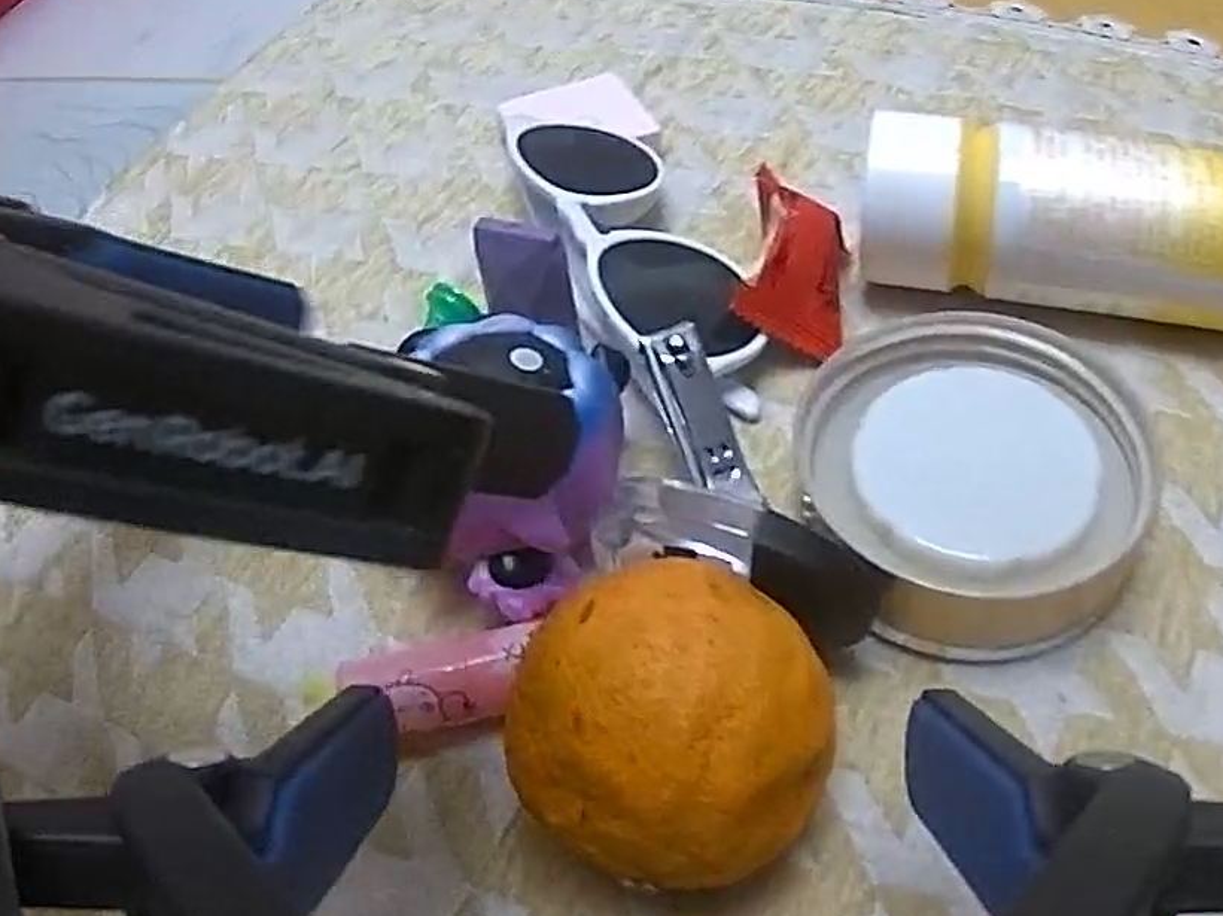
From the camera's view, a person staring at the orange at (675, 706) hears 'look at the smooth pink tube'. Which way do they turn, left or right? -> Left.
Sweeping the smooth pink tube farther from the orange at (675, 706): fingers go on which side of the smooth pink tube, right or left, in the camera view? -> Right.
